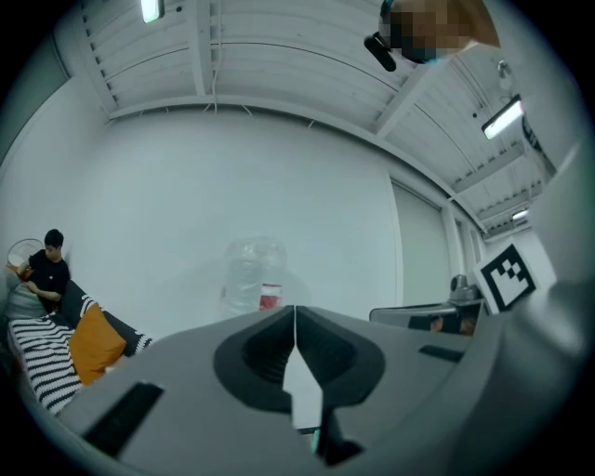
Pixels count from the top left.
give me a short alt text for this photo fisheye gripper view of a white room
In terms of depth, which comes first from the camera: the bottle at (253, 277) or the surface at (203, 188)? the bottle at (253, 277)
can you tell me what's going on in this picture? it's a wide fisheye view from a gripper in a white-walled room, with a big clear plastic container ahead, a person in a black shirt off to the left near some cushions, and ceiling lights overhead.
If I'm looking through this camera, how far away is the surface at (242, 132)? 41.7 inches
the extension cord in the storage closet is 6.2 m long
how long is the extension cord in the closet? 6.2 m
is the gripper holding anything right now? no, it doesn't look like it's holding anything.
